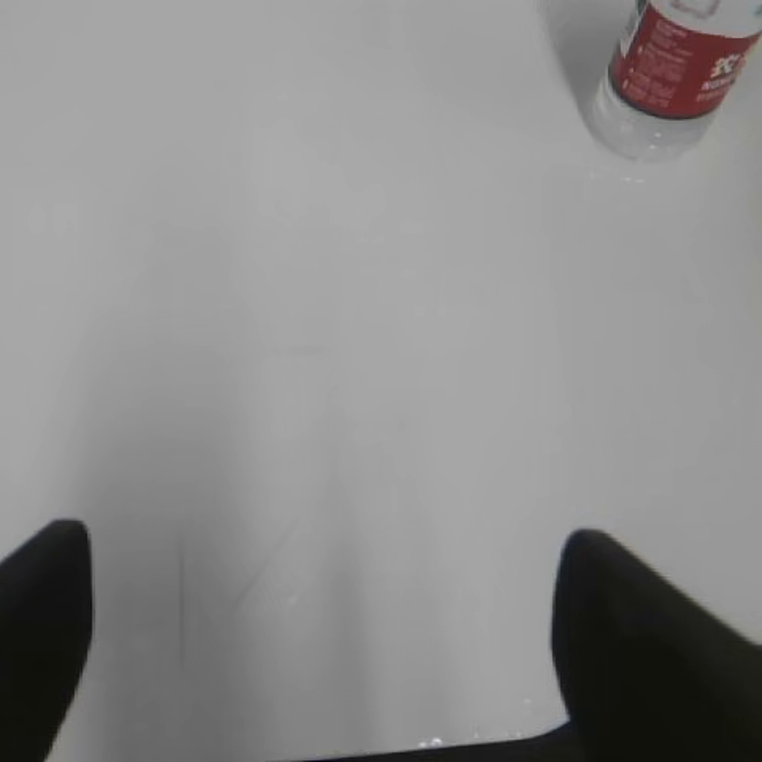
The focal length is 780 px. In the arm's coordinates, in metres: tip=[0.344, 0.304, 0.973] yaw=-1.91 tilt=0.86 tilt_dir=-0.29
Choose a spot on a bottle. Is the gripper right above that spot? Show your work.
Bottle: pixel (681, 56)
Going straight down, the gripper lands at: (351, 689)
Offset right in the picture ≈ 0.153 m
Offset up in the picture ≈ 0.259 m
Picture right, in the arm's axes = (cos(yaw), sin(yaw)) = (cos(-1.91), sin(-1.91)) = (-0.333, -0.943)
Picture up, in the arm's axes = (-sin(yaw), cos(yaw)) = (0.943, -0.333)
Move = offset right · picture right + offset up · picture up = 0.153 · (-0.333, -0.943) + 0.259 · (0.943, -0.333) = (0.193, -0.231) m
New position = tip + move = (0.344, 0.304) + (0.193, -0.231) = (0.537, 0.073) m
Length of the move = √(0.193² + (-0.231)²) = 0.301 m
Lined up (within 0.02 m)? 0.301 ≥ 0.02, so no
